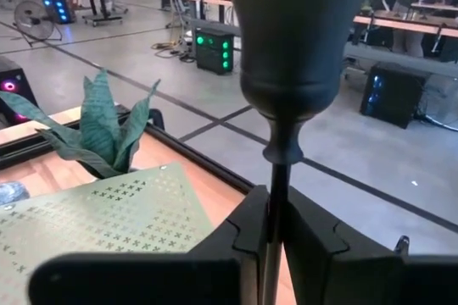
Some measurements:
**Question:** To have my jaws aim straight at the black holder at pixel (296,51), which way in my camera view: up or down?
**Answer:** up

